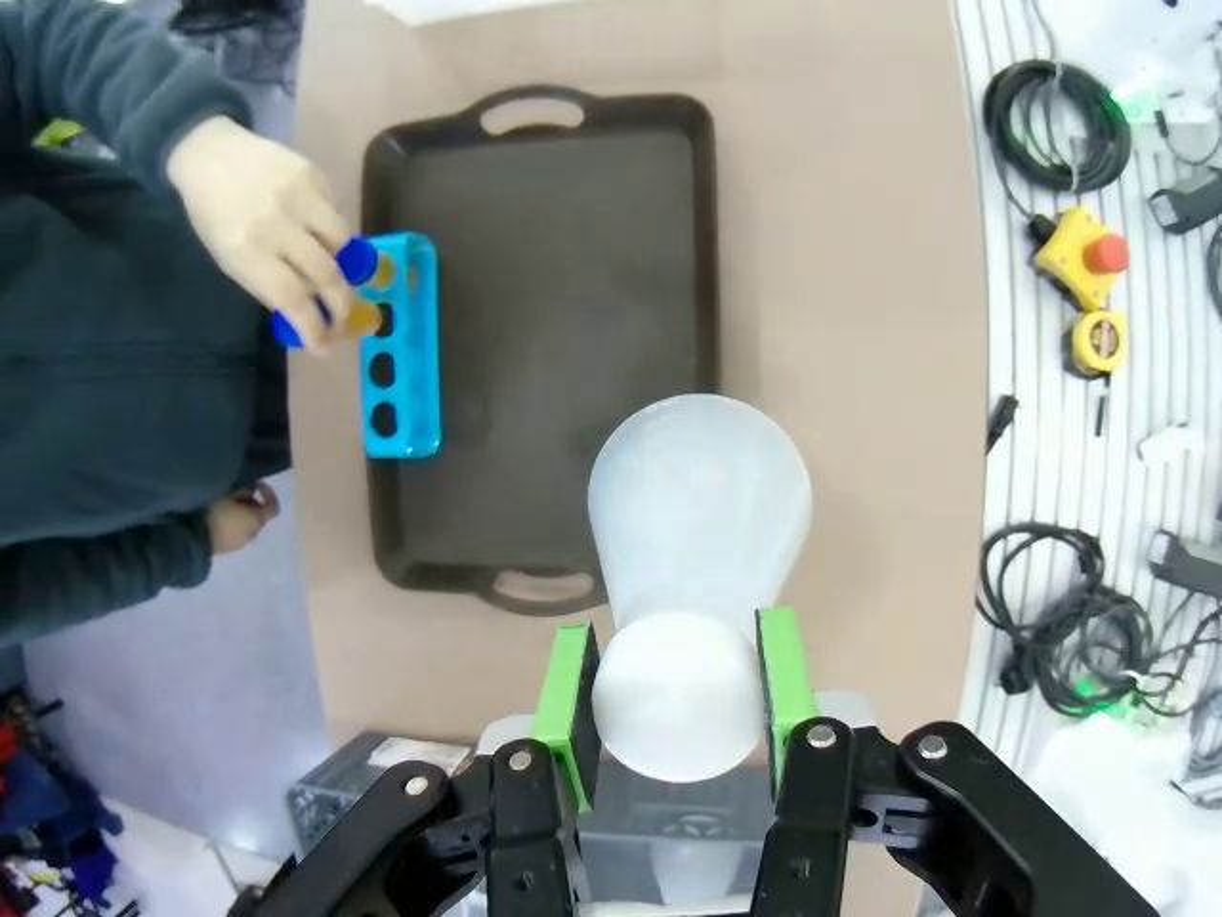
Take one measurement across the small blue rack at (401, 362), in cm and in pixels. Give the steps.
Real size ≈ 17.3 cm
Opposite edges: (398, 233), (402, 459)
Size in pixels = sqrt((402 - 398)^2 + (459 - 233)^2) = 226 px
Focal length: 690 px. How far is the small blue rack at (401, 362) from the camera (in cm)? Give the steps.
Distance = focal length * real size / size in pixels = 690 * 17.3 / 226 = 52.8 cm
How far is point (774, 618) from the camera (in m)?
0.140
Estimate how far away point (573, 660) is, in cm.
13.9
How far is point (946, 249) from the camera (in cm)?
48.9
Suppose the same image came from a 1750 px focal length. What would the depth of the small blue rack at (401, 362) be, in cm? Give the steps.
Distance = focal length * real size / size in pixels = 1750 * 17.3 / 226 = 134.0 cm
